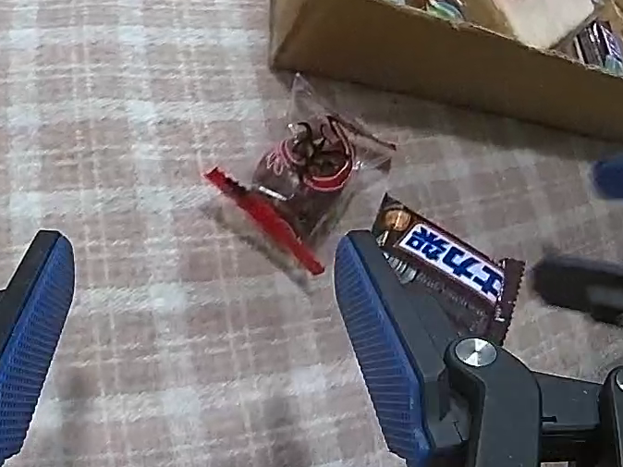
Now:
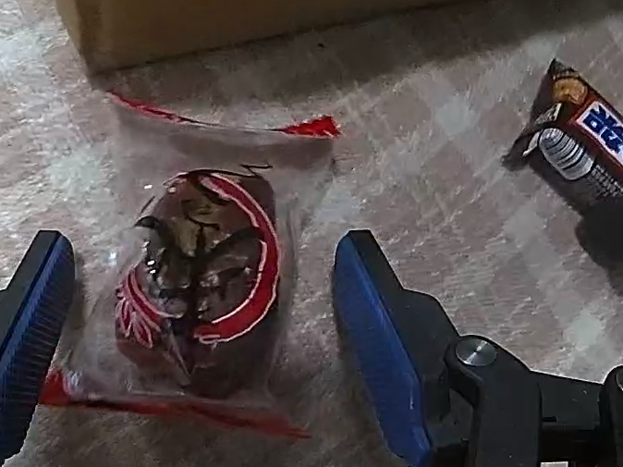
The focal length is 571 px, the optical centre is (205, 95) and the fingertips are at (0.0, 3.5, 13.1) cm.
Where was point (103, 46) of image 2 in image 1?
[288, 52]
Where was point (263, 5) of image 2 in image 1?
[375, 61]
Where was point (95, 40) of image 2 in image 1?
[286, 47]
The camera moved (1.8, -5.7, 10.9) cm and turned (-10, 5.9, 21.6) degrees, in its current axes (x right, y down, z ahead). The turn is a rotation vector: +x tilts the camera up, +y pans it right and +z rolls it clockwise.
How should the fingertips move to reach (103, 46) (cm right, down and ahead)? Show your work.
In image 1: (288, 52)
Lens distortion: small
Corrected for the turn = (288, 52) rotated by (10, -5.9, -21.6) degrees = (191, -65)
Parallax in y = -65 - 46 = -111 px
Pixels from centre = -65 - 95 = -160 px
Depth = (focal length * move down - pixels from centre * move ahead) / parallax = (571 * (-5.7) - (-160) * 10.9) / (-111) = (-3254.7 - (-1744)) / (-111) = -1510.7 / (-111) = 13.6 cm
Right of the camera = (x - centre x) * depth / focal length = (103 - 205) * 13.6 / 571 = -2.4 cm
Down from the camera = (y - centre y) * depth / focal length = (46 - 95) * 13.6 / 571 = -1.2 cm
From the fingertips = (right, down, depth) - fingertips = (-2.4, -1.2, 13.6) - (0.0, 3.5, 13.1) = (-2.4, -4.7, 0.5) cm
Would closing now pinch that exact spot? no
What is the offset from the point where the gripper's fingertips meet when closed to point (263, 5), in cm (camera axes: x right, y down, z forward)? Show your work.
In image 1: (375, 61)
Lens distortion: small
Corrected for the turn = (375, 61) rotated by (10, -5.9, -21.6) degrees = (275, -88)
Parallax in y = -88 - 5 = -93 px
Pixels from centre = -88 - 95 = -183 px
Depth = (focal length * move down - pixels from centre * move ahead) / parallax = (571 * (-5.7) - (-183) * 10.9) / (-93) = (-3254.7 - (-1994.7)) / (-93) = -1260 / (-93) = 13.5 cm
Right of the camera = (x - centre x) * depth / focal length = (263 - 205) * 13.5 / 571 = 1.4 cm
Down from the camera = (y - centre y) * depth / focal length = (5 - 95) * 13.5 / 571 = -2.1 cm
From the fingertips = (right, down, depth) - fingertips = (1.4, -2.1, 13.5) - (0.0, 3.5, 13.1) = (1.4, -5.6, 0.4) cm
Would closing now pinch that exact spot? no
